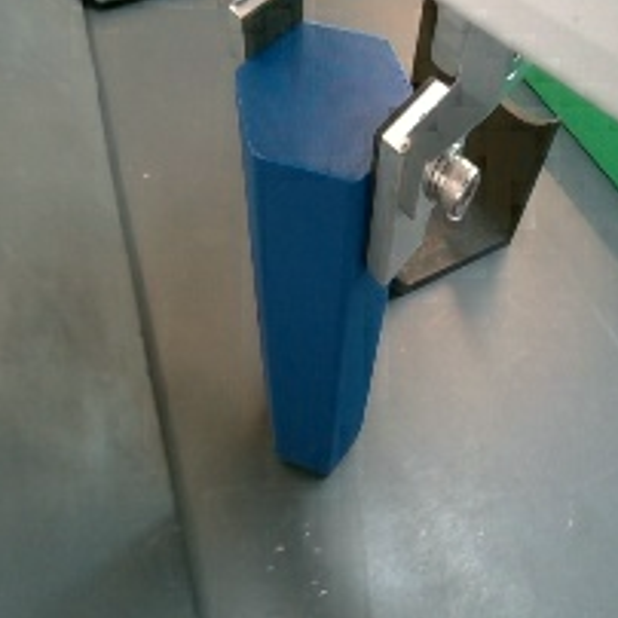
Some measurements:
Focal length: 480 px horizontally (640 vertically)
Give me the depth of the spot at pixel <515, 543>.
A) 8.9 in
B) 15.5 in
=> A
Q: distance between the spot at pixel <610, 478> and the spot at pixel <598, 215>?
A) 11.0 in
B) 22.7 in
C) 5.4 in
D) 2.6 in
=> C
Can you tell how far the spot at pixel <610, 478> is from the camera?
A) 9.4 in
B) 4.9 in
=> A
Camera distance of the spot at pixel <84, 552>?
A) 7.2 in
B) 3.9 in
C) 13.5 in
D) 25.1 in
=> A
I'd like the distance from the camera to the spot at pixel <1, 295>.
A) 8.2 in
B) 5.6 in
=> A
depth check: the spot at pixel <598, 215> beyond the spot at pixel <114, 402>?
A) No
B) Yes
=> B
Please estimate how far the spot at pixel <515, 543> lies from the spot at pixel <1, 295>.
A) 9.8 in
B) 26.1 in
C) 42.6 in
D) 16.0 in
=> A
